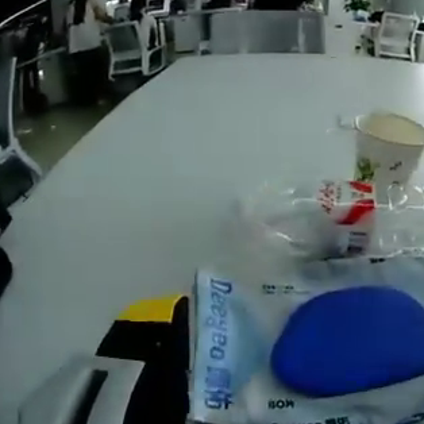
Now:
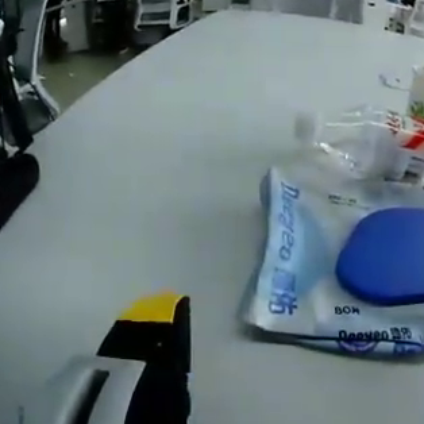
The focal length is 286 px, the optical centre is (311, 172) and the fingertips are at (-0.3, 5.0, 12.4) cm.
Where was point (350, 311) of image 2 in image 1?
[284, 404]
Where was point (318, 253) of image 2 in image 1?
[251, 349]
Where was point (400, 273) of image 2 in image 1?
[340, 362]
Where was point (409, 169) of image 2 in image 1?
[352, 244]
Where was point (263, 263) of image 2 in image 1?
[195, 365]
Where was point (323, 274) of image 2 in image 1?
[257, 370]
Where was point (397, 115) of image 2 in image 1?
[332, 185]
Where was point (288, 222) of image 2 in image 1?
[218, 322]
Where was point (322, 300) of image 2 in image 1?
[255, 395]
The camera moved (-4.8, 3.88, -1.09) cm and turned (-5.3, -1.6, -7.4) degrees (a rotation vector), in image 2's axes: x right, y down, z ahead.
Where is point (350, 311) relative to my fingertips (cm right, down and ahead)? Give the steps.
In image 1: (284, 404)
Lens distortion: too large to triangulate
Depth ≈ 14.0 cm
Right of the camera ≈ 2.1 cm
Down from the camera ≈ 7.4 cm
Offset = (right, down, depth) − fingertips = (2.1, 7.4, 14.0) − (-0.3, 5.0, 12.4) = (2.4, 2.4, 1.6) cm
Between the fingers? no
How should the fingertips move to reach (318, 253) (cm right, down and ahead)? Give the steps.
In image 1: (251, 349)
Lens distortion: too large to triangulate
Depth ≈ 16.8 cm
Right of the camera = (x − centre x) × depth ÷ focal length = (318 − 311) × 16.8 ÷ 286 = 0.4 cm
Down from the camera = (y − centre y) × depth ÷ focal length = (253 − 172) × 16.8 ÷ 286 = 4.8 cm
Offset = (right, down, depth) − fingertips = (0.4, 4.8, 16.8) − (-0.3, 5.0, 12.4) = (0.7, -0.2, 4.4) cm
Between the fingers? no
